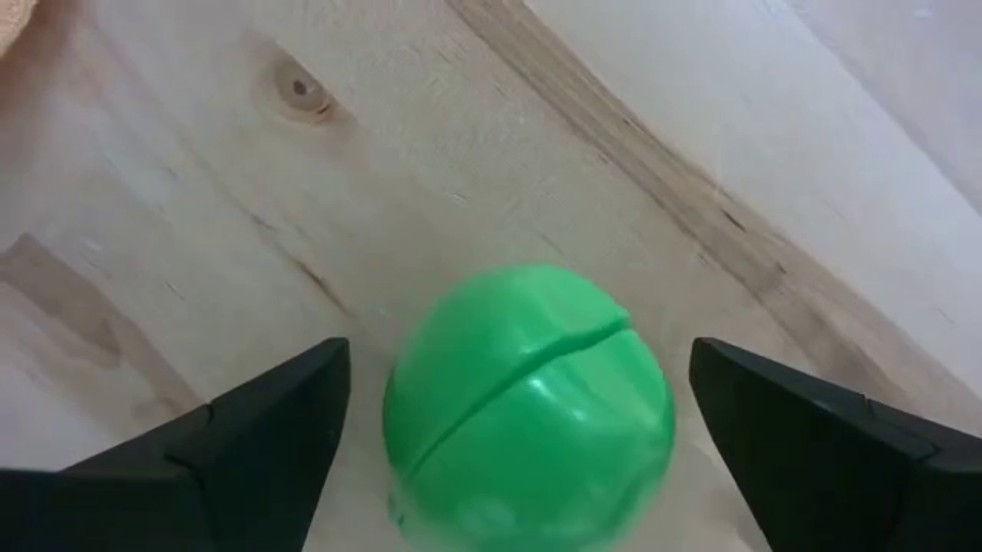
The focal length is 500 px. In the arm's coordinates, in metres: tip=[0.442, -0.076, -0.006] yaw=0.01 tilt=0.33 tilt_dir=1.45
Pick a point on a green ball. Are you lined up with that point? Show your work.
Green ball: at (528, 407)
Where the gripper would land: (536, 358)
Offset right in the picture: about -0.005 m
Offset up in the picture: about -0.003 m
Picture right, in the arm's axes = (cos(yaw), sin(yaw)) = (cos(0.01), sin(0.01)) = (1.000, 0.010)
Picture up, in the arm's axes = (-sin(yaw), cos(yaw)) = (-0.010, 1.000)
Move = offset right * picture right + offset up * picture up = -0.005 * (1.000, 0.010) + (-0.003) * (-0.010, 1.000) = (-0.005, -0.003) m
Target = tip + move = (0.442, -0.076) + (-0.005, -0.003) = (0.437, -0.079) m
Length of the move = sqrt((-0.005)^2 + (-0.003)^2) = 0.006 m
Lined up (within 0.02 m)? 0.006 < 0.02, so yes
